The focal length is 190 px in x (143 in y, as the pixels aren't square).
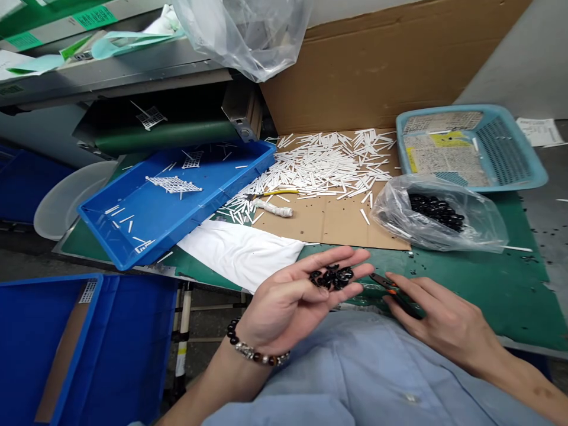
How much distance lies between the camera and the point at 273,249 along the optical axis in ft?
1.42

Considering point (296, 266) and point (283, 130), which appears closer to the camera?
point (296, 266)

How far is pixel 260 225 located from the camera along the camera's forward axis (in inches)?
18.71

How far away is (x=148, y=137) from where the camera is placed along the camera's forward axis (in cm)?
47.8

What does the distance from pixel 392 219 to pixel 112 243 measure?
2.492ft

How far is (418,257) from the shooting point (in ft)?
1.26

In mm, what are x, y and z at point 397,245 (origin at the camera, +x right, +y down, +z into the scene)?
(233, 89, 393)

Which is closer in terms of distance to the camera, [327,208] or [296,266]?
[296,266]

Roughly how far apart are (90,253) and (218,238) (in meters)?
0.46

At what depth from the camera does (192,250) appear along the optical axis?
0.49 metres

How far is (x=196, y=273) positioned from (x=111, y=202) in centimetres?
47.7

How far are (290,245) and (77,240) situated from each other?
739 mm

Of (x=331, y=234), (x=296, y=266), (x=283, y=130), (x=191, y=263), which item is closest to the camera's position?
(x=296, y=266)

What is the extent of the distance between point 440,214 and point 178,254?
61.6 centimetres

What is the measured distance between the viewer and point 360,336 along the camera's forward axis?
21.1cm

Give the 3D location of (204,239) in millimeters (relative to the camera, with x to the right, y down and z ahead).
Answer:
(-213, 96, 494)

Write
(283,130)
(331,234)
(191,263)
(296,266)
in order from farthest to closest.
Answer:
(283,130), (191,263), (331,234), (296,266)

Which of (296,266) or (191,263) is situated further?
(191,263)

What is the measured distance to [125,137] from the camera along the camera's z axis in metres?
0.49

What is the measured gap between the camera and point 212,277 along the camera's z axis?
17.59 inches

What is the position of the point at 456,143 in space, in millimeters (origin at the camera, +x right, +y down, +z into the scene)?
(419, -224, 471)

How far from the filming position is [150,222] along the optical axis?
56.0cm

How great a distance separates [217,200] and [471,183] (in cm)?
61.3
